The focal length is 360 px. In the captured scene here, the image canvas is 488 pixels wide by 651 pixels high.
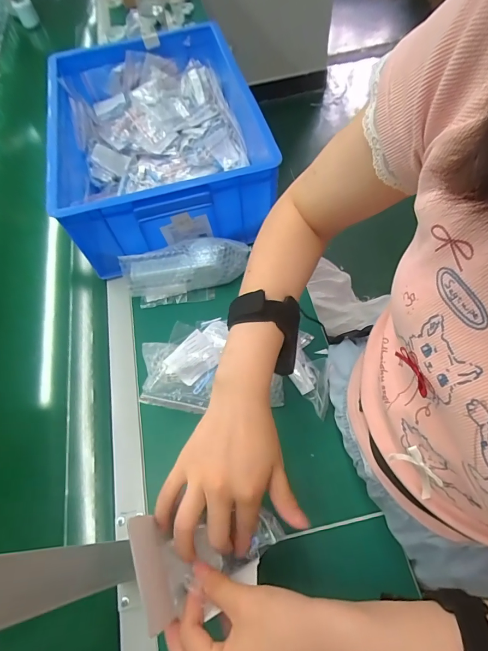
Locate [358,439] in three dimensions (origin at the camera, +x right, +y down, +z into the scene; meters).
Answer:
(0.120, 0.120, 0.379)

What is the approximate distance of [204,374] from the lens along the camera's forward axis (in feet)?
1.589

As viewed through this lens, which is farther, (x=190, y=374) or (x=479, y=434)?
(x=190, y=374)

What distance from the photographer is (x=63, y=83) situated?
0.645 metres

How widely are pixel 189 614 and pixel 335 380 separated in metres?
0.291

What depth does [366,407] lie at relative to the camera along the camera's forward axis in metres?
0.365

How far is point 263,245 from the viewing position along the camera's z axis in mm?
355

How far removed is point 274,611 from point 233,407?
13.5 centimetres

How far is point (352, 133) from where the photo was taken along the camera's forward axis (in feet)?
0.865

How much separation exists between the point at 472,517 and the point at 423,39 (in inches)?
12.73

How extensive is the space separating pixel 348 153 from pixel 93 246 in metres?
0.438

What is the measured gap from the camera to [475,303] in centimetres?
18.5

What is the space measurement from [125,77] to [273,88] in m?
1.689

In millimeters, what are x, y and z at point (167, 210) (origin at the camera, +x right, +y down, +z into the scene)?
(-112, -169, 530)

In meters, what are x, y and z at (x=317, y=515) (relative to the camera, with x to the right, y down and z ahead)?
(0.093, 0.238, 0.453)

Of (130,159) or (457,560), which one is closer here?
(457,560)

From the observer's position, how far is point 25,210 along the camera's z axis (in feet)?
4.726

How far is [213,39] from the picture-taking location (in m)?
0.734

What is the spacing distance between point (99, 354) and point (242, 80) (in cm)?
51.6

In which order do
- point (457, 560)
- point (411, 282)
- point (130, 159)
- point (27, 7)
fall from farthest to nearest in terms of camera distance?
point (27, 7) > point (130, 159) > point (457, 560) > point (411, 282)

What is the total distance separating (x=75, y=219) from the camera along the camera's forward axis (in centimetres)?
51.4

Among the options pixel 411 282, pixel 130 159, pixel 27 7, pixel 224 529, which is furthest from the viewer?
pixel 27 7

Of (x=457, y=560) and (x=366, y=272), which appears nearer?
(x=457, y=560)
